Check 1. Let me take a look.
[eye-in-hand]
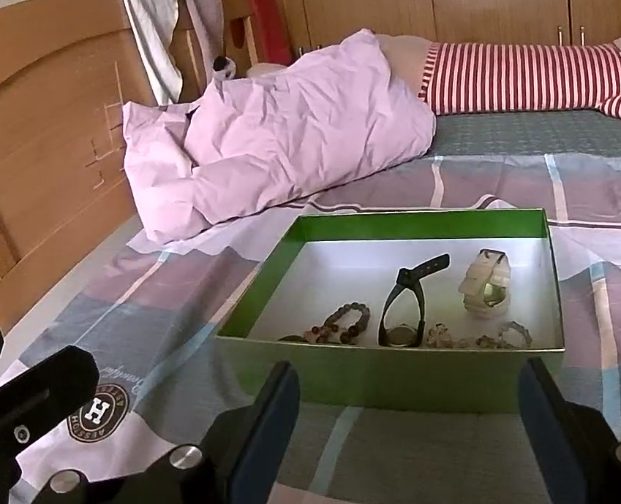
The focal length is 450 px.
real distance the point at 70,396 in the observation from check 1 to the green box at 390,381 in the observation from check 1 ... 10 in
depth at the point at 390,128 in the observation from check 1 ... 29 in
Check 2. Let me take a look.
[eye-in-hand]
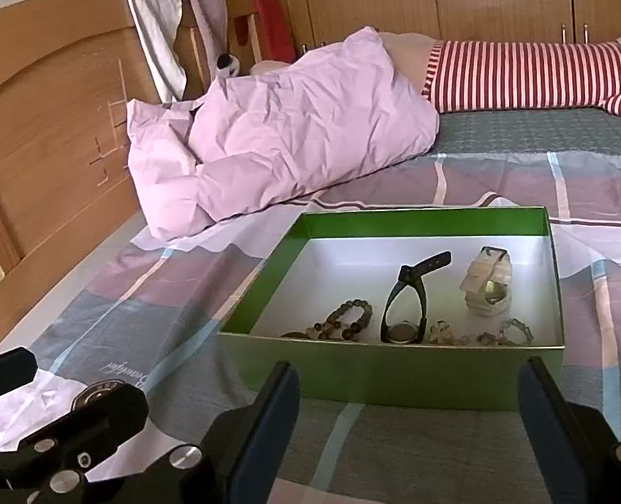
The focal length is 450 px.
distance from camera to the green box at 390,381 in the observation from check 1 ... 13 in
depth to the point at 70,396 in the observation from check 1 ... 5 in
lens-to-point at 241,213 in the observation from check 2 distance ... 28 in
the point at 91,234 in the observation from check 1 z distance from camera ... 28 in
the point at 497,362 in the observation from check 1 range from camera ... 11 in
